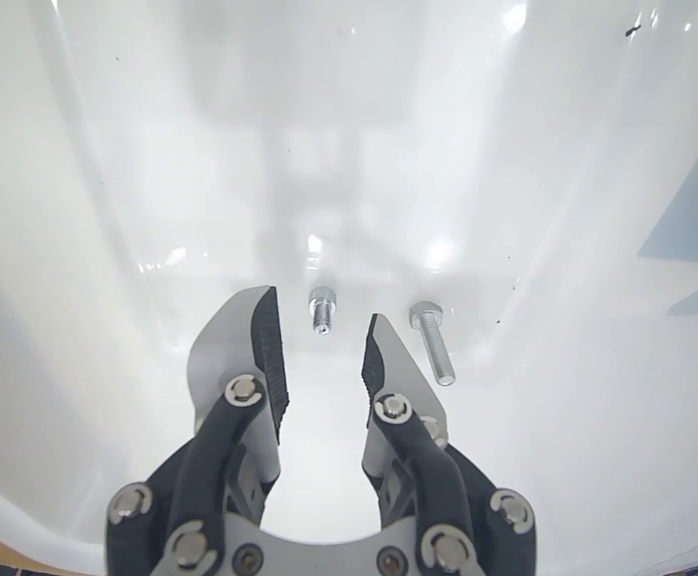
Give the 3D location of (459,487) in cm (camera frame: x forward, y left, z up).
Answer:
(7.0, -2.4, -4.2)

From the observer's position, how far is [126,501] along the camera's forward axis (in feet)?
0.20

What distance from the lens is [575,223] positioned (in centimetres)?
14.0

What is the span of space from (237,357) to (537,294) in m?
0.14

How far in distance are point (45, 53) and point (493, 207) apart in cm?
15.8

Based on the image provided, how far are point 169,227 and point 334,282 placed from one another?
0.07 m

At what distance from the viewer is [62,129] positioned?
0.11m

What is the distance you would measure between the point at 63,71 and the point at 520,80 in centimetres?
14.2

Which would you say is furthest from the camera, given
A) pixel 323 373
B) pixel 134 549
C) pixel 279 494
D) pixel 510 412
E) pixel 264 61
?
pixel 279 494

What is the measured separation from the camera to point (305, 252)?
14.3 centimetres

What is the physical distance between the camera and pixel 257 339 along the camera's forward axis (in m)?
0.10

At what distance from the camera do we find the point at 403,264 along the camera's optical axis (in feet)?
0.49

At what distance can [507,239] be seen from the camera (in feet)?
0.47

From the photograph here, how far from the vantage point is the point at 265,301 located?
11.8cm

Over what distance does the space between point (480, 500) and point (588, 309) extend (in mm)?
131

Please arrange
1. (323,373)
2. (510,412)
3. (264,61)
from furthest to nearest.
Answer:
1. (510,412)
2. (323,373)
3. (264,61)

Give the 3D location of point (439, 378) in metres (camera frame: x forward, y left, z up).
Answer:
(0.130, -0.035, -0.034)

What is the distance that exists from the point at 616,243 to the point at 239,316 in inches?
6.00

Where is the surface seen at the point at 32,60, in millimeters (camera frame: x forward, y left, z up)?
(98, 99, 73)

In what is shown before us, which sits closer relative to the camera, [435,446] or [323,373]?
[435,446]

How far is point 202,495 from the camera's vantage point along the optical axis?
0.06 m

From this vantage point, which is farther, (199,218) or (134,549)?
(199,218)

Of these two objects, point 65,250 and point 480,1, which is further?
point 65,250
